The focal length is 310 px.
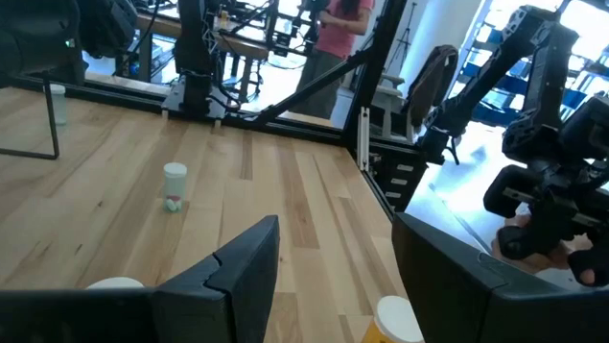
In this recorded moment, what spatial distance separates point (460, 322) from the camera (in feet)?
0.218

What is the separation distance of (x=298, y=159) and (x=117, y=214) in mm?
350

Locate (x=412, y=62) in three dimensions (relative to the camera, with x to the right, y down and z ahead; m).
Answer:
(1.344, -1.346, 3.841)

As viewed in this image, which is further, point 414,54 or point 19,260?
point 414,54

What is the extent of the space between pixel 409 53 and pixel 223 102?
3690 millimetres

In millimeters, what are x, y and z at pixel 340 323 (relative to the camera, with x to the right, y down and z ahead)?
(38, 158, 322)

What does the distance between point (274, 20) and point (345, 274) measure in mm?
2211

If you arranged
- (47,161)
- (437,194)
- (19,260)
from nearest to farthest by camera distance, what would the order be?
(19,260)
(47,161)
(437,194)

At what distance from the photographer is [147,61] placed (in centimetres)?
183.3

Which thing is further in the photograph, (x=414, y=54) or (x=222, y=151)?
(x=414, y=54)

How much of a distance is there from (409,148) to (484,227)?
2164 mm

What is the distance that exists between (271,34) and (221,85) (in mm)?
1690

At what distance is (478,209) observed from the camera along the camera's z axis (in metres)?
2.790

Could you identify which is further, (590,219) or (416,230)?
(590,219)

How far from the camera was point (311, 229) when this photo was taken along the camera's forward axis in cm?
44.9

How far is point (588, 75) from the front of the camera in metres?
4.078

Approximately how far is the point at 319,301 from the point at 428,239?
28.7 cm

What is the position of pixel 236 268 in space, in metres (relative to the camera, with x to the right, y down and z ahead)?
(-0.015, 0.021, 0.067)

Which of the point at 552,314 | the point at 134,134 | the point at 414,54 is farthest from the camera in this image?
the point at 414,54

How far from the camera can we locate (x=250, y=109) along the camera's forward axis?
0.789m

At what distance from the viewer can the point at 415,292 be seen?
0.087 m

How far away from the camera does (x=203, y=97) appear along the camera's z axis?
661 mm

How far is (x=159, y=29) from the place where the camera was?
5.666 feet
